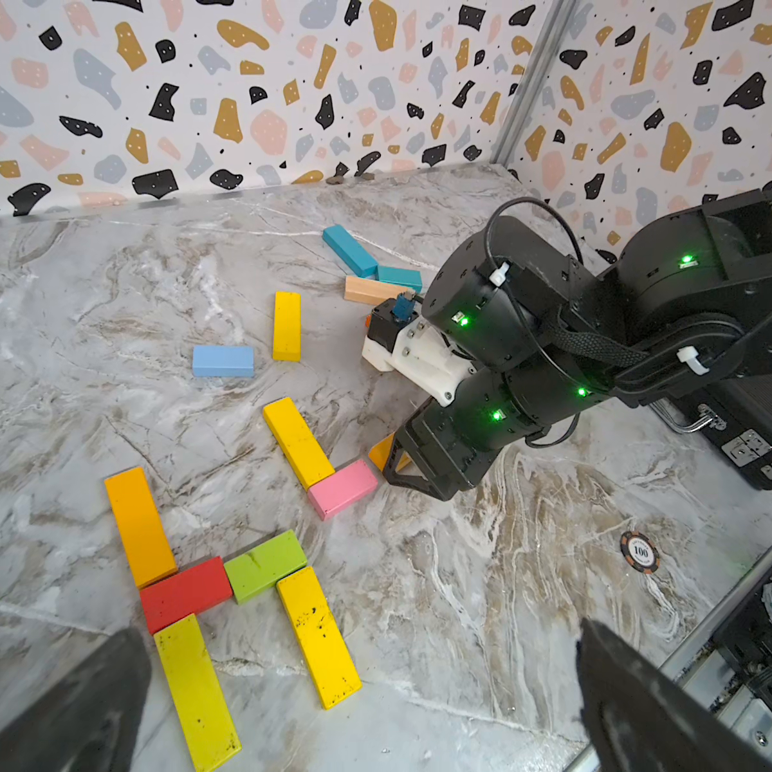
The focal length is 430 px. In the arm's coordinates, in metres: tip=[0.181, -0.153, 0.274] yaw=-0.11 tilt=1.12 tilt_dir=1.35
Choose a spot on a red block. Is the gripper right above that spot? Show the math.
Red block: pixel (190, 590)
Spot straight below the gripper: (278, 718)
Gap right in the picture ≈ -0.073 m
Gap up in the picture ≈ 0.072 m
Picture right, in the arm's axes = (cos(yaw), sin(yaw)) = (cos(-0.11), sin(-0.11)) = (0.994, -0.110)
Picture up, in the arm's axes = (-sin(yaw), cos(yaw)) = (0.110, 0.994)
Move = gap right · picture right + gap up · picture up = -0.073 · (0.994, -0.110) + 0.072 · (0.110, 0.994) = (-0.065, 0.080) m
Target = tip + move = (0.181, -0.153) + (-0.065, 0.080) = (0.116, -0.073) m
Distance to move = √((-0.065)² + 0.080²) = 0.103 m
Lined up (within 0.02 m)? 0.103 ≥ 0.02, so no
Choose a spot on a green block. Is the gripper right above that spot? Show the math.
Green block: pixel (271, 561)
Spot straight below the gripper: (278, 718)
Gap right in the picture ≈ -0.017 m
Gap up in the picture ≈ 0.096 m
Picture right, in the arm's axes = (cos(yaw), sin(yaw)) = (cos(-0.11), sin(-0.11)) = (0.994, -0.110)
Picture up, in the arm's axes = (-sin(yaw), cos(yaw)) = (0.110, 0.994)
Move = gap right · picture right + gap up · picture up = -0.017 · (0.994, -0.110) + 0.096 · (0.110, 0.994) = (-0.006, 0.097) m
Target = tip + move = (0.181, -0.153) + (-0.006, 0.097) = (0.175, -0.056) m
Distance to move = √((-0.006)² + 0.097²) = 0.097 m
Lined up (within 0.02 m)? 0.097 ≥ 0.02, so no
